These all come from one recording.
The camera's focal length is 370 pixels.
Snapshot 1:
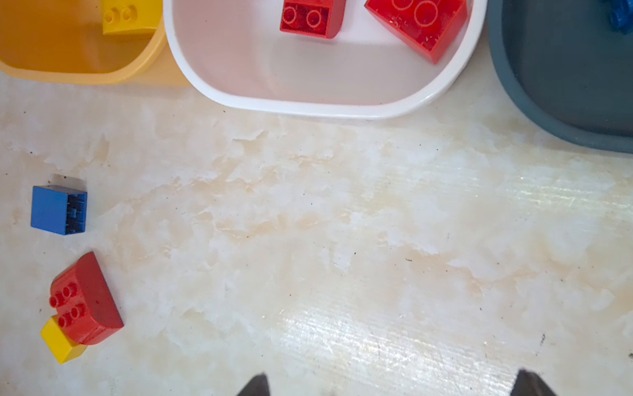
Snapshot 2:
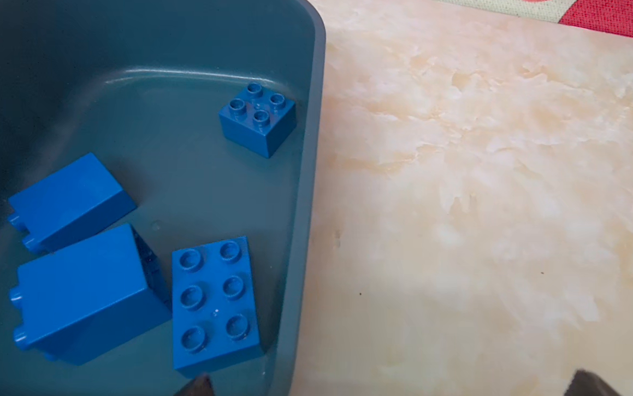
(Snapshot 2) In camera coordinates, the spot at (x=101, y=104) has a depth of 26 centimetres.
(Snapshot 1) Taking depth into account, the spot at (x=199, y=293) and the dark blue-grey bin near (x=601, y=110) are 29 centimetres apart.
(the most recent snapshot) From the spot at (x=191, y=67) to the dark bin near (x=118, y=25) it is 4 centimetres.
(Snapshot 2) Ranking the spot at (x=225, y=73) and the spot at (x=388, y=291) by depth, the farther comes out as the spot at (x=225, y=73).
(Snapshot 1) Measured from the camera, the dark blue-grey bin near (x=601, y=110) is 17 centimetres away.
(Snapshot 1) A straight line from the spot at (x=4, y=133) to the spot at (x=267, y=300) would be 29 centimetres long.
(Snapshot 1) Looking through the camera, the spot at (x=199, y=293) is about 30 centimetres away.
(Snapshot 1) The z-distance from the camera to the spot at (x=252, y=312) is 28 centimetres.
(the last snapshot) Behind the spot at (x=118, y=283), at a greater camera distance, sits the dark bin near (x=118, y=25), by 9 centimetres.
